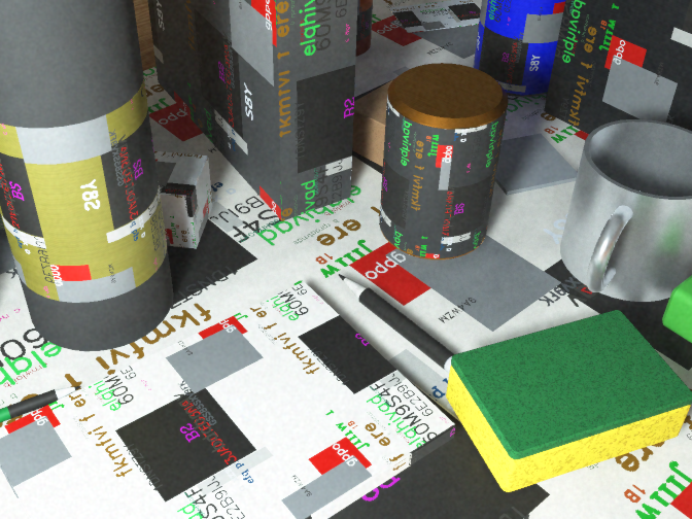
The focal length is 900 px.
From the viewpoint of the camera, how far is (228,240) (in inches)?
23.95

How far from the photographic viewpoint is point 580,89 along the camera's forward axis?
27.76 inches

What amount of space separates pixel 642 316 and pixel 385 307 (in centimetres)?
16.1

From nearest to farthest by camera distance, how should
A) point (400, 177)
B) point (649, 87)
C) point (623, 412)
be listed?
1. point (623, 412)
2. point (400, 177)
3. point (649, 87)

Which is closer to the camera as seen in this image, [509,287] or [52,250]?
[52,250]

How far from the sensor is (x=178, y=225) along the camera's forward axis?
1.929 feet

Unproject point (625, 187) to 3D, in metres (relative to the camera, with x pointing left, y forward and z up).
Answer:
(-0.163, 0.527, 0.042)

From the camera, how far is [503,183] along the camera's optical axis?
66.0 centimetres

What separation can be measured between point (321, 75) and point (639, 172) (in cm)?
22.4

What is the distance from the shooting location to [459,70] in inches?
22.41

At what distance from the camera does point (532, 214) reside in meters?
0.638

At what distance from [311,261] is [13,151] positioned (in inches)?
8.54

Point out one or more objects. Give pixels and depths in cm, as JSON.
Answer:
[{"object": "sponge", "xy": [565, 399], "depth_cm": 46.6}, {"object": "tile", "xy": [531, 165], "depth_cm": 67.9}, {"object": "card", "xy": [437, 15], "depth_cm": 87.0}, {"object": "mug", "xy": [639, 217], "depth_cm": 53.2}]

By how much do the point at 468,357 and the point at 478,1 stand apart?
520 mm

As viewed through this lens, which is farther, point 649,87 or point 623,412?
point 649,87

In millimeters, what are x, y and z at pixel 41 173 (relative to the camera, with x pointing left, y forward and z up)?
(151, 444, 43)

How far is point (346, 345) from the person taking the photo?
52.3 cm

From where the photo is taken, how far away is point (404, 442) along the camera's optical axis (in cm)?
47.1
